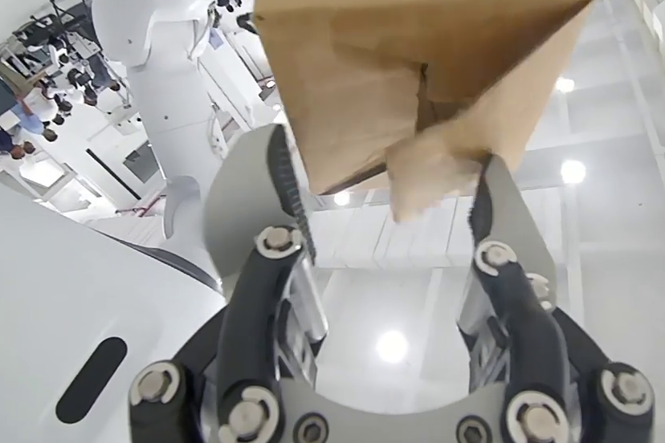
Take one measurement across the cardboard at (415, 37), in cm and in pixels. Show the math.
Real size ≈ 8.3 cm
Endpoints: (255, 22), (570, 52)
Size in pixels = √((570 − 255)² + (52 − 22)²) = 316 px
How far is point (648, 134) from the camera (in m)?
5.97
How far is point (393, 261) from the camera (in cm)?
637.6
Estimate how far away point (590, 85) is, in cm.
680.1
